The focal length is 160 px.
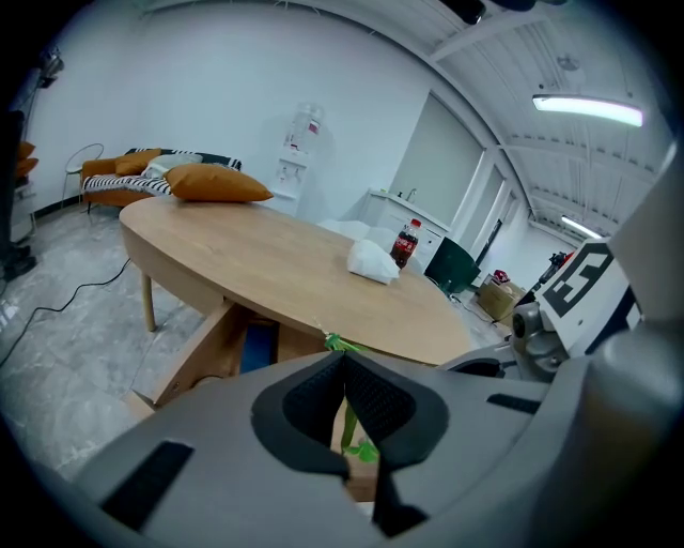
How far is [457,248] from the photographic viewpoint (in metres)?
1.786

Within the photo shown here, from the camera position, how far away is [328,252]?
40.2 centimetres

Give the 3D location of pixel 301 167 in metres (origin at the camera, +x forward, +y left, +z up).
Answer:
(1.202, 0.345, 0.901)

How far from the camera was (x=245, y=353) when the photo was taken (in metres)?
0.191

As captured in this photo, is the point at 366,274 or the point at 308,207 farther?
the point at 308,207

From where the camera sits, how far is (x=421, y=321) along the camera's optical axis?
0.270m

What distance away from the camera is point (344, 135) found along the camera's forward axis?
135.8cm

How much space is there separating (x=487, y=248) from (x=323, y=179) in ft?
13.365

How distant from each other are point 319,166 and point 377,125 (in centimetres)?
79.7

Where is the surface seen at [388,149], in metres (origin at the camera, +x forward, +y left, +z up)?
(1.510, -0.512, 1.396)

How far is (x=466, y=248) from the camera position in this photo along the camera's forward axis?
9.191 ft

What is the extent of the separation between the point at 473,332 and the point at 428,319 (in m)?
1.711

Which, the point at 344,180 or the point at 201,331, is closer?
the point at 201,331

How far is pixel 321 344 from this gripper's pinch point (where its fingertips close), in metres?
0.183

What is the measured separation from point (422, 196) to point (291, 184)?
1769 millimetres

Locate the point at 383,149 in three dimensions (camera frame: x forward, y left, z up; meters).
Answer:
(1.504, -0.448, 1.383)

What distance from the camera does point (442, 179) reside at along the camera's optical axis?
6.364 feet

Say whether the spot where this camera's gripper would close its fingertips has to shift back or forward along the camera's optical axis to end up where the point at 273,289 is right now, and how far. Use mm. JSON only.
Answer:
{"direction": "forward", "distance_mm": 93}

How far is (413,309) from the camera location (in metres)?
0.298

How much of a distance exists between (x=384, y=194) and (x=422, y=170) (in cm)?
99.2

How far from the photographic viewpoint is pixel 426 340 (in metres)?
0.225

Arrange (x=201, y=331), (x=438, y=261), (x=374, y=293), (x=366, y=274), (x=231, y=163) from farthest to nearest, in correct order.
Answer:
(x=438, y=261)
(x=231, y=163)
(x=366, y=274)
(x=374, y=293)
(x=201, y=331)

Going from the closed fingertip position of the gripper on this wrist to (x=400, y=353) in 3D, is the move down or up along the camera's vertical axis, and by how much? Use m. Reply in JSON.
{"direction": "down", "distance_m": 0.046}

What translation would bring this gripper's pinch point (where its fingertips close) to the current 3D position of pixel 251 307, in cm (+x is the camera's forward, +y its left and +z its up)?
(6.7, 11.7, 1.3)

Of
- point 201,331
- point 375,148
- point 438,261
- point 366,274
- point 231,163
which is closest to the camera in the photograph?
point 201,331

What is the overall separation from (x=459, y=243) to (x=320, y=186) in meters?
2.697

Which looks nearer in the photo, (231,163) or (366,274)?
(366,274)
